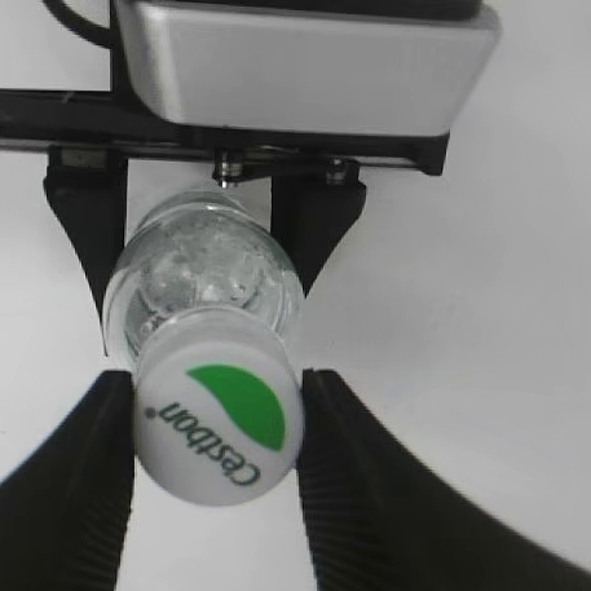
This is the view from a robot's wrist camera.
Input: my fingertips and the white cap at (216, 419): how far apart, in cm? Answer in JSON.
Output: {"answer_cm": 1.3}
